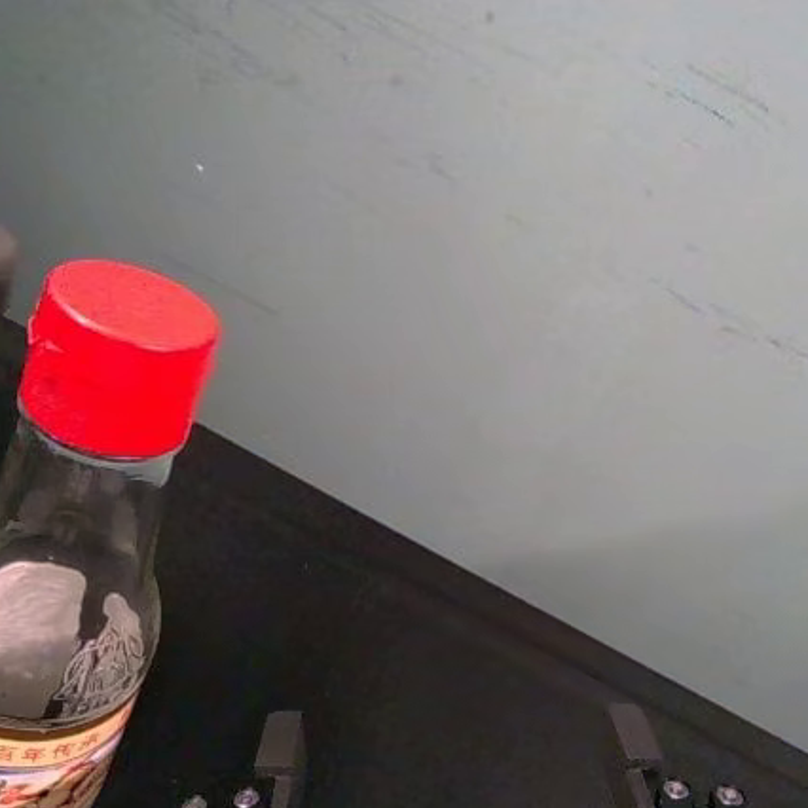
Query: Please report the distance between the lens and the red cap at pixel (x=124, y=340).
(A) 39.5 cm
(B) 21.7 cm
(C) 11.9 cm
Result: (C) 11.9 cm
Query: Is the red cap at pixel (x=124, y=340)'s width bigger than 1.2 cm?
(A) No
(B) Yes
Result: (B) Yes
